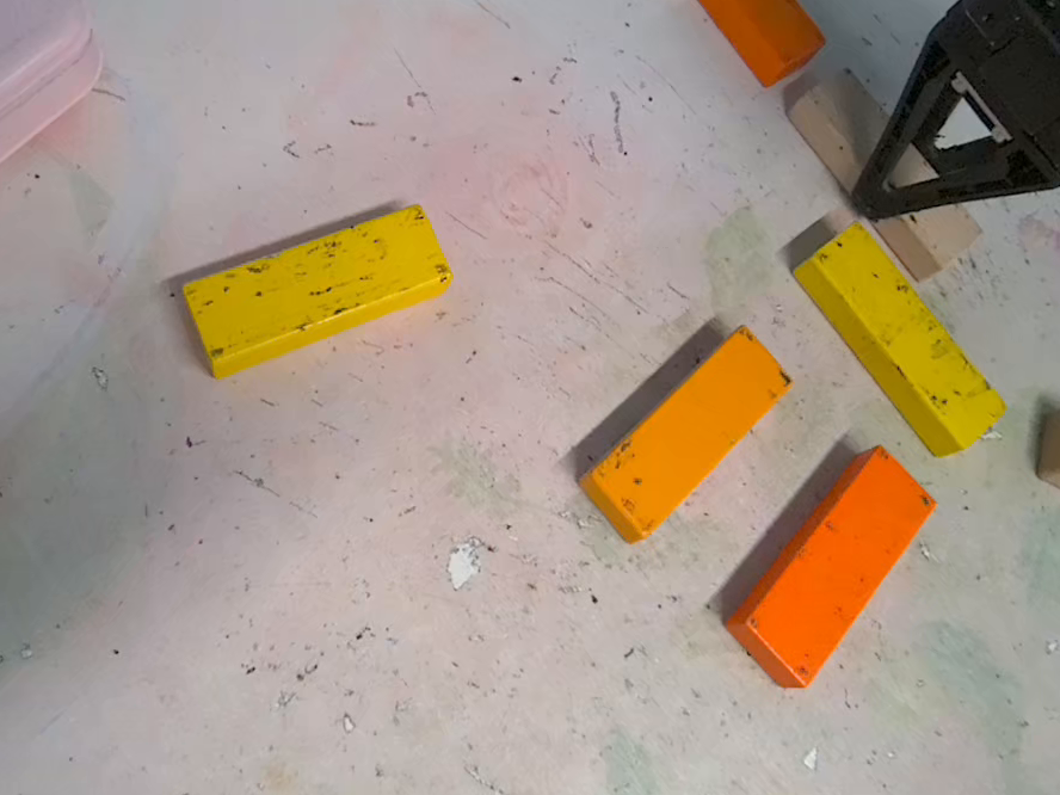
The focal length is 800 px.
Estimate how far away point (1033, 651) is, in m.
0.303
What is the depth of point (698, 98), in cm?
34.1
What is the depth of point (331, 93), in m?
0.310
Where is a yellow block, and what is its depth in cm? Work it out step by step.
Pixel: (852, 281)
Edge pixels: (867, 369), (935, 315)
Size in pixels = sqrt((935 - 867)^2 + (369 - 315)^2) = 87 px
Actual size: about 3.4 cm
Distance from the camera = focal length * actual size / size in pixels = 800 * 3.4 / 87 = 31.3 cm
